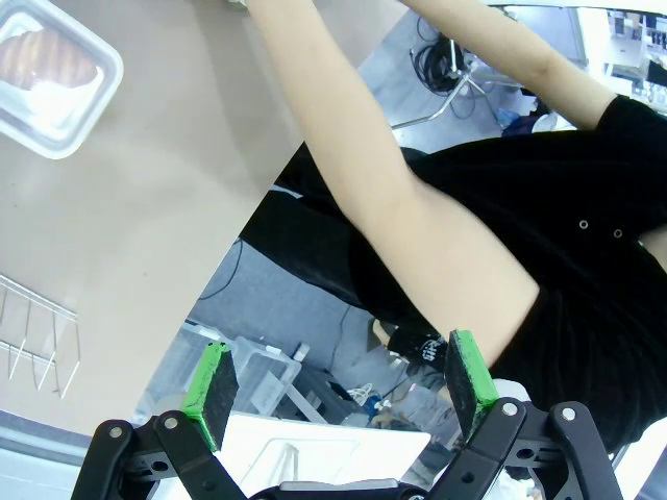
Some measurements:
- What's the straight distance from pixel (390,89) over to pixel (262,119) in meters?
- 1.564 m
- How far away does pixel (342,358) sit from the point where this was shot in meters?
- 2.382 m
- Does pixel (390,89) or pixel (148,434) sit farther from the camera?
- pixel (390,89)
- What distance is pixel (73,147) from the camera at in meters?
- 0.315 m
- Depth of pixel (262,119) from the viewer in meters?
- 0.515 m
- Pixel (583,18) nearer to the lens than pixel (150,56)? Answer yes or no.
- no
- how far apart pixel (583,18) and pixel (148,434)
Give it in meters.
- 2.441 m
- What is the true 3D distance from pixel (342,358) to pixel (73,147) in meters?
- 2.228 m
